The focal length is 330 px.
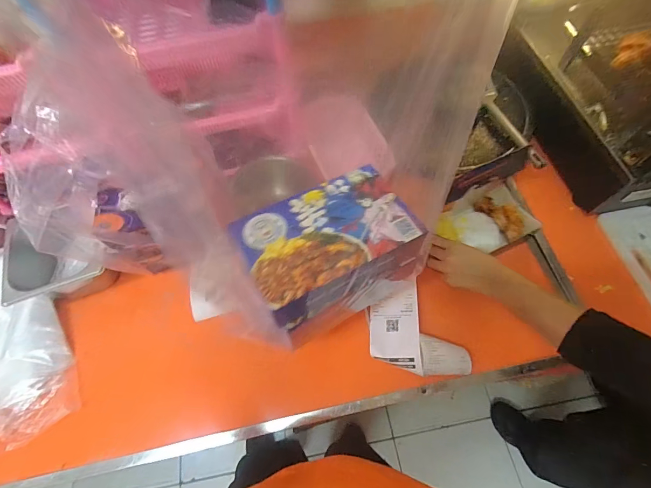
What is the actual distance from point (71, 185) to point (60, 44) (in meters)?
0.209

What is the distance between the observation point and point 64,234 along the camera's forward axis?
1.717 ft

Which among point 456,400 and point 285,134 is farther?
point 456,400

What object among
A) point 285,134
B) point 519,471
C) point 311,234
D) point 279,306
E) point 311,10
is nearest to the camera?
point 279,306

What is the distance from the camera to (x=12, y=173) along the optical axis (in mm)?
428

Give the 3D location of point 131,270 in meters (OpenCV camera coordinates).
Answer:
(-0.375, 0.051, 0.640)

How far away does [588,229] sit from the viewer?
641 mm

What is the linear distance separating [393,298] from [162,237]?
471mm

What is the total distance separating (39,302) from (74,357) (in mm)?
119

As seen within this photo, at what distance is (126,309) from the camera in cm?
65.9

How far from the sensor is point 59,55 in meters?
0.489

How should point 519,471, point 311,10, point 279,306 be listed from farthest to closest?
point 519,471, point 311,10, point 279,306

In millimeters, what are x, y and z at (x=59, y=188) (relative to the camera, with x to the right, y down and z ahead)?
(-400, -84, 498)

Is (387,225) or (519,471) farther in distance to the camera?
(519,471)

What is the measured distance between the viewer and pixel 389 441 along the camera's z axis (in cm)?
129.8

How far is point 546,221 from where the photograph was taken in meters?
0.704

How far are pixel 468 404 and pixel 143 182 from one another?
1.374m

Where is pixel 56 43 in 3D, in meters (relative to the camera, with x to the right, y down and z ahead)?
(-0.398, -0.296, 0.488)

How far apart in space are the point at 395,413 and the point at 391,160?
1.081m

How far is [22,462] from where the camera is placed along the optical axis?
0.552 meters

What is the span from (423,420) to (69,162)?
140.7 centimetres

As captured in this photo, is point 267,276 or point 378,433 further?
point 378,433

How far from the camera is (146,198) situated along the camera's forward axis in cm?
62.6
